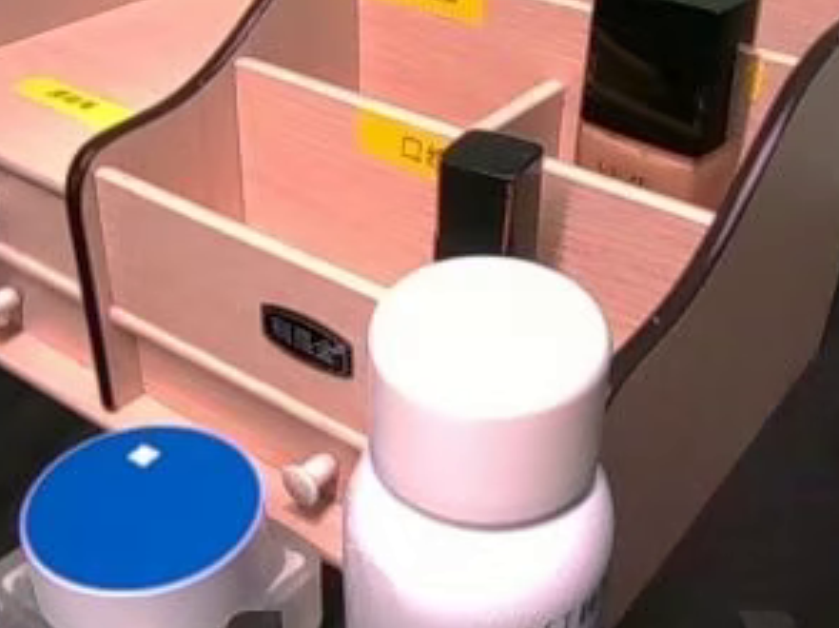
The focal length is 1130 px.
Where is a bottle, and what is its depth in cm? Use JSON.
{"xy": [480, 498], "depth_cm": 15.9}
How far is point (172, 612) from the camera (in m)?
0.236
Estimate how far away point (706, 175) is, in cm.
29.6
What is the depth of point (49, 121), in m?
0.349
